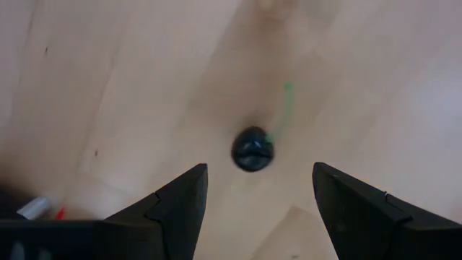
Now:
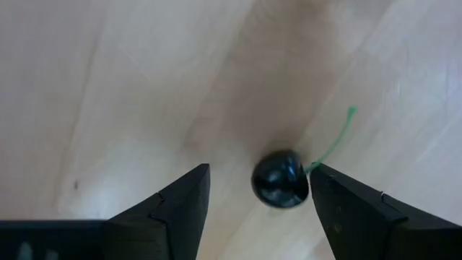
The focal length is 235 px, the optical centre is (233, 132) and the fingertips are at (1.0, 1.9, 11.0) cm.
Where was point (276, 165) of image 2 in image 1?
[249, 139]
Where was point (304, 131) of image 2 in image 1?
[270, 113]
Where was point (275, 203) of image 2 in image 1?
[246, 167]
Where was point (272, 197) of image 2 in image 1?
[246, 162]
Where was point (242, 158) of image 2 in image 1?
[223, 132]
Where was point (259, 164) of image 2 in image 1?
[235, 137]
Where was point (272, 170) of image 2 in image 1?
[246, 143]
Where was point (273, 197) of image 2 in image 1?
[247, 162]
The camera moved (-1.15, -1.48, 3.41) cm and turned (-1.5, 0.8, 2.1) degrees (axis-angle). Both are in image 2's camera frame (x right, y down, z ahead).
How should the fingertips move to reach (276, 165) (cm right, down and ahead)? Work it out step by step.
Match in image 1: (249, 139)
Lens distortion: small
Without the rotation = (249, 139) rotated by (1.5, -0.8, -2.1) degrees = (246, 132)
Shift in y = 132 - 165 = -33 px
Pixels from centre = 132 - 132 = 0 px
Depth = (focal length × move down - pixels from centre × move ahead) / shift = (235 × (-1.48) - 0 × 3.41) / (-33) = (-347.8 - 0) / (-33) = -347.8 / (-33) = 10.5 cm
Right of the camera = (x - centre x) × depth / focal length = (276 - 233) × 10.5 / 235 = 1.9 cm
Down from the camera = (y - centre y) × depth / focal length = (165 - 132) × 10.5 / 235 = 1.5 cm
Offset = (right, down, depth) - fingertips = (1.9, 1.5, 10.5) - (1.0, 1.9, 11.0) = (0.9, -0.4, -0.5) cm
If I closed now, would that point be between the fingertips? yes
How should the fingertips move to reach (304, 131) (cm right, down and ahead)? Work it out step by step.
Match in image 1: (270, 113)
Lens distortion: small
Without the rotation = (270, 113) rotated by (1.5, -0.8, -2.1) degrees = (266, 106)
Shift in x = 266 - 304 = -38 px
Pixels from centre = 266 - 233 = 33 px
Depth = (focal length × move right - pixels from centre × move ahead) / shift = (235 × (-1.15) - 33 × 3.41) / (-38) = (-270.25 - 112.53) / (-38) = -382.78 / (-38) = 10.1 cm
Right of the camera = (x - centre x) × depth / focal length = (304 - 233) × 10.1 / 235 = 3.1 cm
Down from the camera = (y - centre y) × depth / focal length = (131 - 132) × 10.1 / 235 = 0.0 cm
Offset = (right, down, depth) - fingertips = (3.1, 0.0, 10.1) - (1.0, 1.9, 11.0) = (2.1, -1.9, -0.9) cm
If I closed now, would that point be between the fingertips? no
